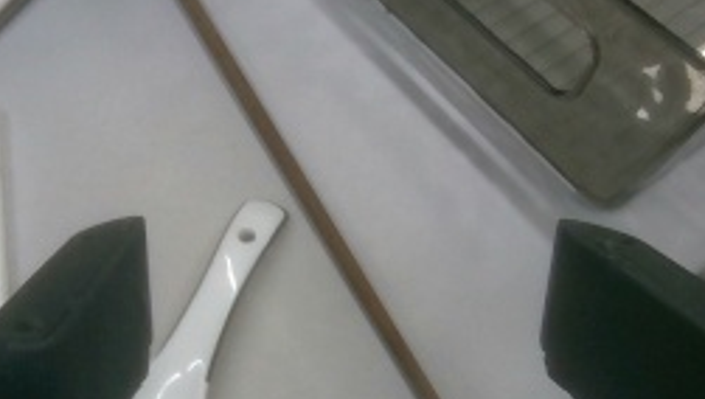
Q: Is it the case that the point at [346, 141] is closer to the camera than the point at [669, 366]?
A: No.
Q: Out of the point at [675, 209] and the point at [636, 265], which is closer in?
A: point at [636, 265]
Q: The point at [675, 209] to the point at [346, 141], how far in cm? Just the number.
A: 12.3
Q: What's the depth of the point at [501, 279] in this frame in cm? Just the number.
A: 21.7
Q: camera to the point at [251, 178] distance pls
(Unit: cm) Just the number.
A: 22.9
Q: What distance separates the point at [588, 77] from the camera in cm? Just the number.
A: 20.1
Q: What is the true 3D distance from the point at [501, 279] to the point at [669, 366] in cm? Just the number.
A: 14.1
